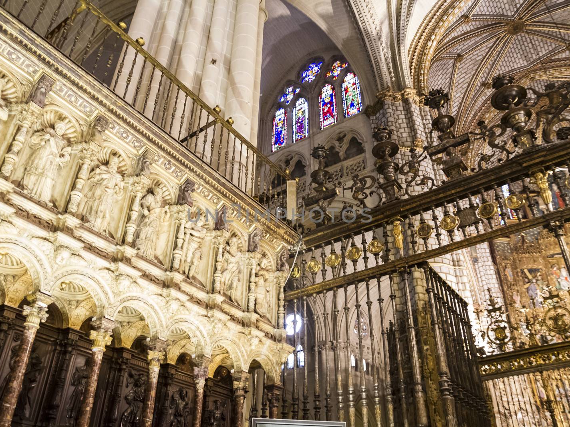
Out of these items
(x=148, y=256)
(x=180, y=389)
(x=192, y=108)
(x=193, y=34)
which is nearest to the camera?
(x=148, y=256)

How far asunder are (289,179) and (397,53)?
10.8 meters

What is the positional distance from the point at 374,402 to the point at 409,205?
2.49 m

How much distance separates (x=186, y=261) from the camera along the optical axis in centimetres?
507

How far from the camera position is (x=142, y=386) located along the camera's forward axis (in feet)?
17.5

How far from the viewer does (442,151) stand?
6.62 m

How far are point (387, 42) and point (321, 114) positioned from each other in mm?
3766

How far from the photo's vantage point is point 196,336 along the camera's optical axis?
483cm

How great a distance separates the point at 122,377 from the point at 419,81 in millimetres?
14093

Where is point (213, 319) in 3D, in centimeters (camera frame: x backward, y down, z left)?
(-503, 117, 79)

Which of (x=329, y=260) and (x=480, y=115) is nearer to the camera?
(x=329, y=260)

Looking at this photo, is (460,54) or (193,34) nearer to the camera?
(193,34)

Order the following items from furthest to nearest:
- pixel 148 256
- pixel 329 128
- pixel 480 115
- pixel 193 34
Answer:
1. pixel 480 115
2. pixel 329 128
3. pixel 193 34
4. pixel 148 256

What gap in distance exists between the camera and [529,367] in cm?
962

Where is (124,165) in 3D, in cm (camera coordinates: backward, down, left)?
(-485, -51, 171)

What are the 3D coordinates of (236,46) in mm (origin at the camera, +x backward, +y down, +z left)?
(-9556, -3495, 1008)

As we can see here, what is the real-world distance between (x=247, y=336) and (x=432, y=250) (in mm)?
2443

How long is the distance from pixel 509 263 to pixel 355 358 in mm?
9911

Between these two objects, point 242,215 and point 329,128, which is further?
point 329,128

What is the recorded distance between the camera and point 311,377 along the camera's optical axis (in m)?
14.2

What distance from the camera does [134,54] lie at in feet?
28.7

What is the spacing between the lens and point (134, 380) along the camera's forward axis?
5276 mm

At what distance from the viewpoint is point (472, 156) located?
22181 mm
